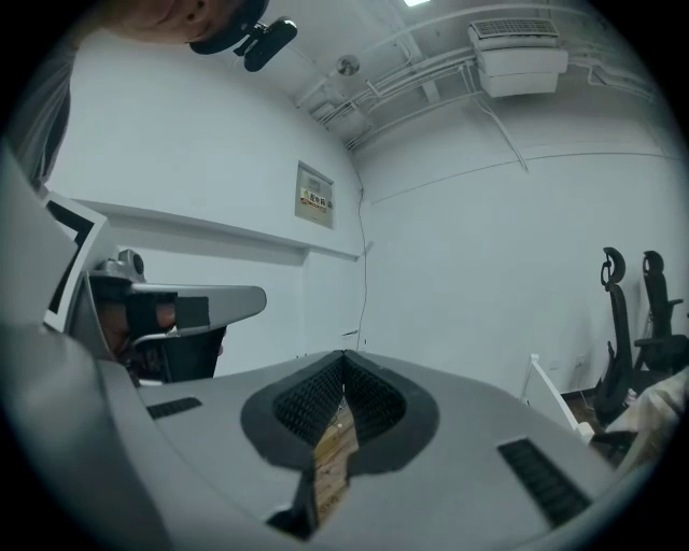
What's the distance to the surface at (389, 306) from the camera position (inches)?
59 in
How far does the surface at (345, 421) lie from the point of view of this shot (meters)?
1.00 m
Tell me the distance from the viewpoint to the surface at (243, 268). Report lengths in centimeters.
91 cm
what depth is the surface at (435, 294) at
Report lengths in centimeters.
125 cm
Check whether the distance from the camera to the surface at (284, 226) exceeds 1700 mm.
no
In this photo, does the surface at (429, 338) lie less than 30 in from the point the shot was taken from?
no
